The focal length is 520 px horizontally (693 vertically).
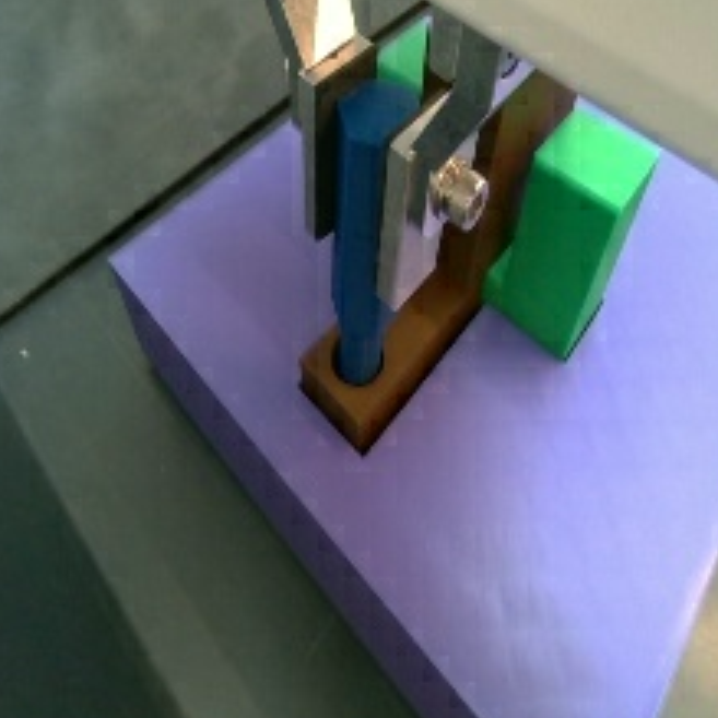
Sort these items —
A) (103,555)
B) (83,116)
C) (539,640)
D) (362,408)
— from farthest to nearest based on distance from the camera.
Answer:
(83,116) > (103,555) > (362,408) > (539,640)

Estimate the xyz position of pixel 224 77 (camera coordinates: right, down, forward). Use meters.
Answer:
(-0.090, -0.142, 0.337)

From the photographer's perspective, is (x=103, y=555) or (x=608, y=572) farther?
(x=103, y=555)

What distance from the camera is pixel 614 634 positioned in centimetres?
15.1

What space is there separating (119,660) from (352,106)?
0.528ft

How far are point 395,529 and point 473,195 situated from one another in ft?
0.287

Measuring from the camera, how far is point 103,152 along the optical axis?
0.295 metres

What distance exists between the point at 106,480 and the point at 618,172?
0.736 feet

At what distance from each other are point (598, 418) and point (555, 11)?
0.143 meters

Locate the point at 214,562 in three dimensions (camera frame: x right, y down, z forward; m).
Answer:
(-0.060, 0.064, 0.212)

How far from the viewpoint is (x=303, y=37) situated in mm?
121

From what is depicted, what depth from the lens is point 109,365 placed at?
259 millimetres

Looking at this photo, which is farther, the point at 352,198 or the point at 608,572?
the point at 608,572

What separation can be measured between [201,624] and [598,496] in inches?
5.92

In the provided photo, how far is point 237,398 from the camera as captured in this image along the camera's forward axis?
187 mm

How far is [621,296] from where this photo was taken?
0.213m

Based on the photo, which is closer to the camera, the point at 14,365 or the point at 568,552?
the point at 568,552

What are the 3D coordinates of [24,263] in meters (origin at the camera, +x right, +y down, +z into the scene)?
(-0.185, -0.039, 0.273)

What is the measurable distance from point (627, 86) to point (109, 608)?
0.691ft

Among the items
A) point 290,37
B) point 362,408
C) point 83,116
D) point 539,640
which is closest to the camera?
point 290,37

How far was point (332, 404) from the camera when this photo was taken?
0.181m

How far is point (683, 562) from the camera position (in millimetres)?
162

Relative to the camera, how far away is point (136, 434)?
241 mm
